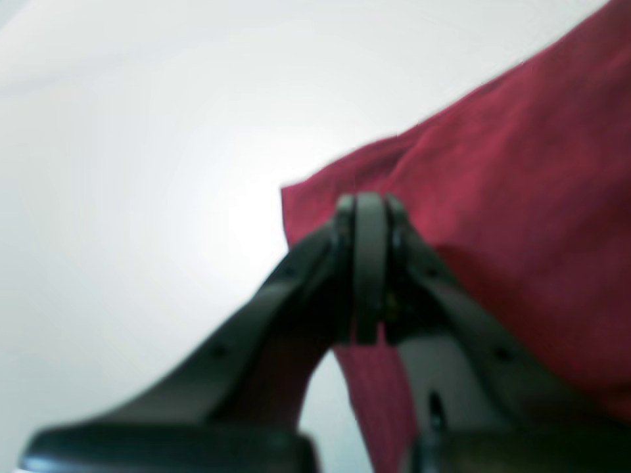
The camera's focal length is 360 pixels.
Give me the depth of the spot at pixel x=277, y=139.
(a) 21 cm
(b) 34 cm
a

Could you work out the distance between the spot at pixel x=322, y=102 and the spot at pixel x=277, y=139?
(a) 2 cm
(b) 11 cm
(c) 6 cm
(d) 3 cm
d

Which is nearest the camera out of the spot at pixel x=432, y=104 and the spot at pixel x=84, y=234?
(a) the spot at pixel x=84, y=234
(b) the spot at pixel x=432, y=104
b

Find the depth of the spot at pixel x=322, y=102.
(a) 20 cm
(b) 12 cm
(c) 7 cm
a

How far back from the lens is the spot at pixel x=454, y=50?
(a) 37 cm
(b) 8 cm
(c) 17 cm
c

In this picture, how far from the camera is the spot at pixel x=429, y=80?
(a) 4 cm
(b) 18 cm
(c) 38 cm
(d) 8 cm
b

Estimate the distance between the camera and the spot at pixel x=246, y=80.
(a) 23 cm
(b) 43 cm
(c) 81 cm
a

